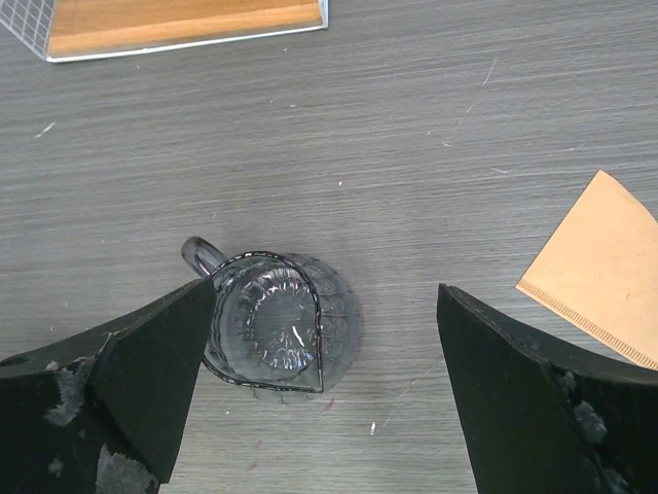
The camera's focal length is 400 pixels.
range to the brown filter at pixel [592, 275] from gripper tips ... 25 centimeters
